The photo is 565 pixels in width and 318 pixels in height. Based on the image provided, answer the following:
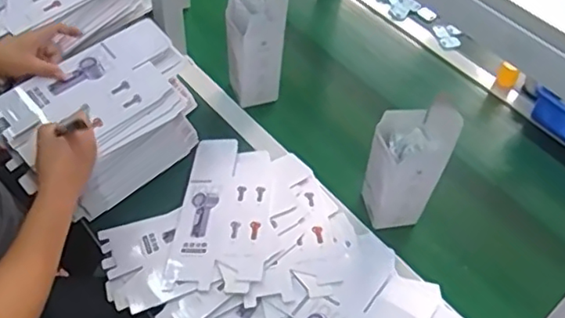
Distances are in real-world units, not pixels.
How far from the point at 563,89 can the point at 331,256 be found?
1.669ft

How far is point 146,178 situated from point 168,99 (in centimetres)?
13.3

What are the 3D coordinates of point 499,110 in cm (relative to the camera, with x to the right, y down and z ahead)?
(40.5, -9.1, 110.6)

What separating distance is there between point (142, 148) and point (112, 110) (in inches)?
3.32

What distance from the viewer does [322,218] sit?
34.63 inches

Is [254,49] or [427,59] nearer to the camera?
[254,49]

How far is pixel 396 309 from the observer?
76.9cm

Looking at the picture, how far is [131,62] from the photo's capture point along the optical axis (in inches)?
35.81

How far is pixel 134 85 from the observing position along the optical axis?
89.5cm

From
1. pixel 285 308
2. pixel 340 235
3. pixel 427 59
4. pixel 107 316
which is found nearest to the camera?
pixel 285 308

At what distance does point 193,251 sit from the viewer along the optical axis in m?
0.84

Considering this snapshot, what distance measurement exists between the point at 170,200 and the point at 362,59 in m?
0.56

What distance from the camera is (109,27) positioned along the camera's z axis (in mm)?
1022

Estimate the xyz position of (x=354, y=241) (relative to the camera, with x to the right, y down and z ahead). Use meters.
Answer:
(0.104, 0.120, 0.861)

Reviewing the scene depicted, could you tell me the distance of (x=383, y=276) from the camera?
807mm

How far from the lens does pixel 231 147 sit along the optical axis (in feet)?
3.22

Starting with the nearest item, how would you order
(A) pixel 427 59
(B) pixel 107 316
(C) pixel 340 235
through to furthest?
1. (C) pixel 340 235
2. (B) pixel 107 316
3. (A) pixel 427 59

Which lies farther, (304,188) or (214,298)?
(304,188)

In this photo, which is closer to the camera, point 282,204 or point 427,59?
point 282,204

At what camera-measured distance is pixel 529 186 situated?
1.10 m

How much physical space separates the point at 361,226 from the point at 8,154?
0.53m

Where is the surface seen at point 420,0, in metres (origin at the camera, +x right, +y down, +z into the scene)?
(0.281, -0.323, 1.201)

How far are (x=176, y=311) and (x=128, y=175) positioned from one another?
0.792 feet
